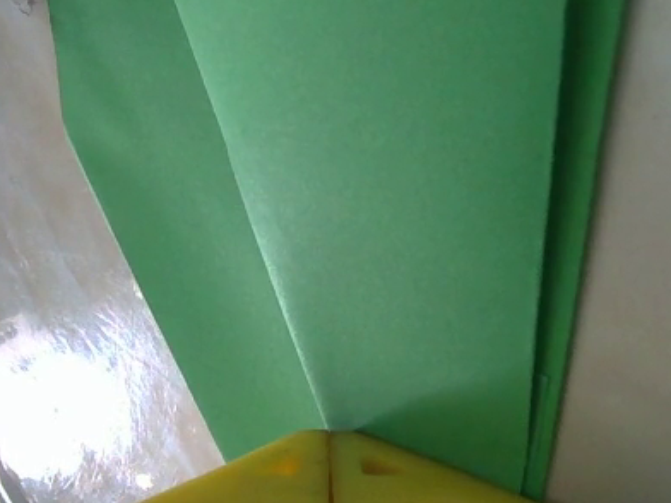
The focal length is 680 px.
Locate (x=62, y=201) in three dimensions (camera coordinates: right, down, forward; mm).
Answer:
(-56, -10, 137)

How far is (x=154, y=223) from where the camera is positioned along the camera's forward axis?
0.368 feet

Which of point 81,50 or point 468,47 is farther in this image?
point 81,50

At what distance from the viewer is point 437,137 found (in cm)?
6.6

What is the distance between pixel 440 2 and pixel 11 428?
213 mm

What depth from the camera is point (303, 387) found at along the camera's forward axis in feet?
0.318

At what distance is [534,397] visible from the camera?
6.9cm

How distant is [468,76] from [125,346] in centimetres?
9.9

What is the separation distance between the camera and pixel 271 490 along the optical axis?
0.247ft

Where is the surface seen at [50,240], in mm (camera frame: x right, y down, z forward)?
(-63, -3, 148)

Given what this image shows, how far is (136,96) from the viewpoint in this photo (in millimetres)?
104

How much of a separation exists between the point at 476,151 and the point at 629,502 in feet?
0.119

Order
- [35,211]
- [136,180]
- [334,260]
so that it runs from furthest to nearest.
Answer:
[35,211], [136,180], [334,260]

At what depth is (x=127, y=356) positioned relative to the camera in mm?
137

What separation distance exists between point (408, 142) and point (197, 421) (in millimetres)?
76

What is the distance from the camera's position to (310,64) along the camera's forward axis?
0.244ft

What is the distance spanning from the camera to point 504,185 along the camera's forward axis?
6.2cm

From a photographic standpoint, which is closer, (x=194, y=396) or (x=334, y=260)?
(x=334, y=260)

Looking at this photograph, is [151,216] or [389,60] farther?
[151,216]

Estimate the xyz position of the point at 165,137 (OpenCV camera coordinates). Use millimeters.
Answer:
(-26, -17, 102)

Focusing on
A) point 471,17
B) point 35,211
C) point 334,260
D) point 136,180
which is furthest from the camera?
point 35,211

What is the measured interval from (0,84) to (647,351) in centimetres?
13.8

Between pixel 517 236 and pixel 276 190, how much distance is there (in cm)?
3.4
